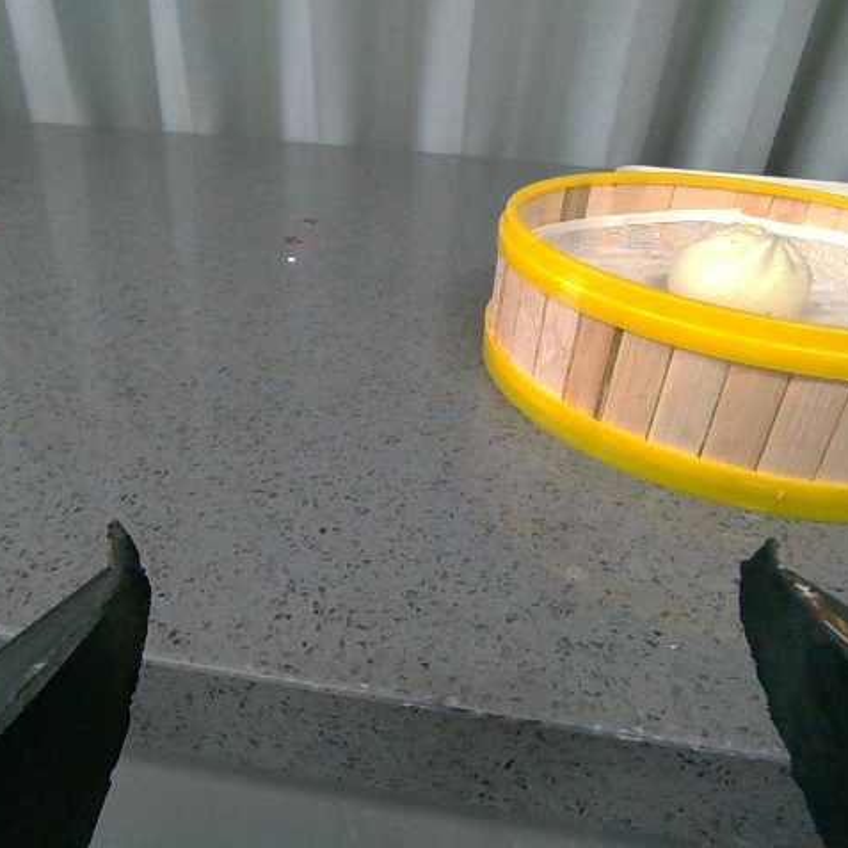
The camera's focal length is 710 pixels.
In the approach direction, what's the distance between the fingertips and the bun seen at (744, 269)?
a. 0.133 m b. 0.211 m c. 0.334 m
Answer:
b
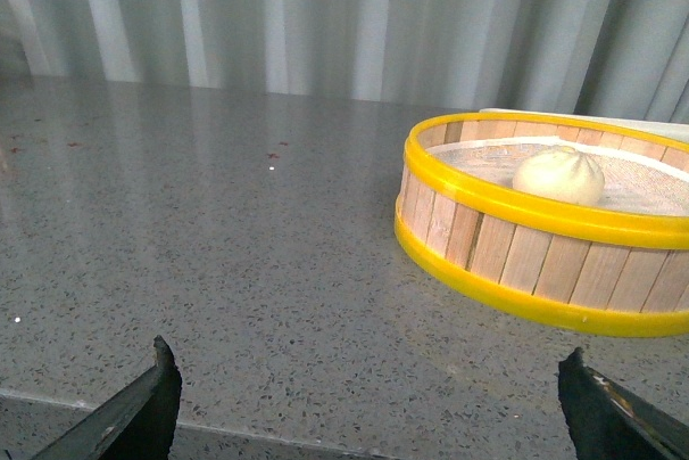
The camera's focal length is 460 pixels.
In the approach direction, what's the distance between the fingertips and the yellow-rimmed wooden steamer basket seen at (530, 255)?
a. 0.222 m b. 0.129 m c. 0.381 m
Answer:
b
